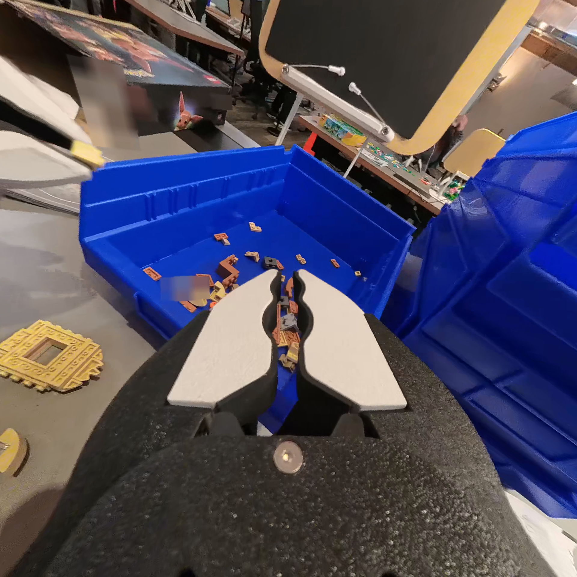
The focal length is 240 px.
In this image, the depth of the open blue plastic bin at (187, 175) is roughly 22.4 cm.
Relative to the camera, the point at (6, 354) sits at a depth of 15.3 cm.
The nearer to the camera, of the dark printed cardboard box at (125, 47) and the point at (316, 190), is the point at (316, 190).
